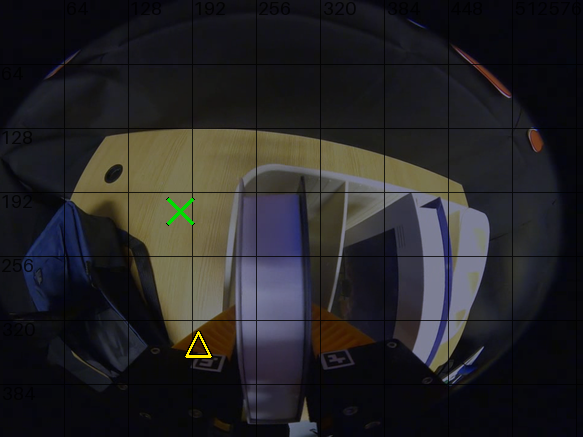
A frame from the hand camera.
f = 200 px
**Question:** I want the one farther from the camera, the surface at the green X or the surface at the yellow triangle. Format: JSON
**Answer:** {"value": "surface at the green X"}

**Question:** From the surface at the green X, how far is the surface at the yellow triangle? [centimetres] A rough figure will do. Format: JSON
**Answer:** {"value_cm": 26}

